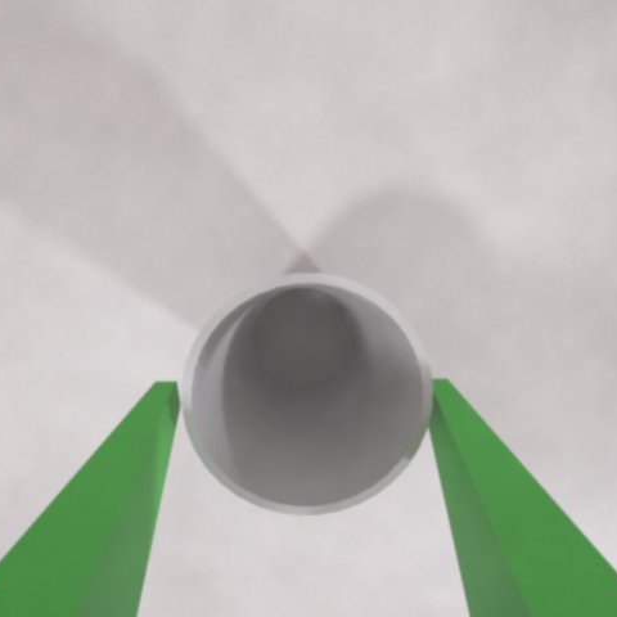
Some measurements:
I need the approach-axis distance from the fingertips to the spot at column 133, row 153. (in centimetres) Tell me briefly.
Roughly 10.5 cm ahead of the tips.
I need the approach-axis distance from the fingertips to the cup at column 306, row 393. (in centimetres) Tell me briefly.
Roughly 4.8 cm ahead of the tips.
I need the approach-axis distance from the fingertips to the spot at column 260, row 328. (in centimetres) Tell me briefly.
Roughly 6.9 cm ahead of the tips.
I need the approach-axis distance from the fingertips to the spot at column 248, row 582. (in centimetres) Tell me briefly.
Roughly 1.8 cm ahead of the tips.
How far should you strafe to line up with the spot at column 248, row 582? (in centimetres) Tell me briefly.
3.0 cm left or so.
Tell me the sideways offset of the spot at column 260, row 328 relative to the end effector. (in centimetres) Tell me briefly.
Around 2.0 cm left.
